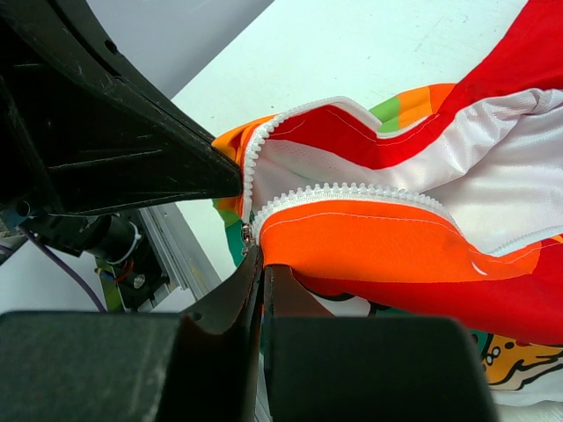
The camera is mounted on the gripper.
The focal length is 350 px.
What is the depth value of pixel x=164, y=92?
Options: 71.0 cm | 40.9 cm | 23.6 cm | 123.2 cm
71.0 cm
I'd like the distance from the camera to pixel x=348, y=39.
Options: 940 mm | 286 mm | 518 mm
518 mm
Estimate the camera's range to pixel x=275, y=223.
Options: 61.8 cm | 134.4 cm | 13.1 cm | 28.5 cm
13.1 cm
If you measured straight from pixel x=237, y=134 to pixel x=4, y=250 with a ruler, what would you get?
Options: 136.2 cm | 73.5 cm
73.5 cm
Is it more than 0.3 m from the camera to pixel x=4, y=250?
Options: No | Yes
Yes
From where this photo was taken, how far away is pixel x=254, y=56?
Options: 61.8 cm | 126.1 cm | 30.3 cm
61.8 cm
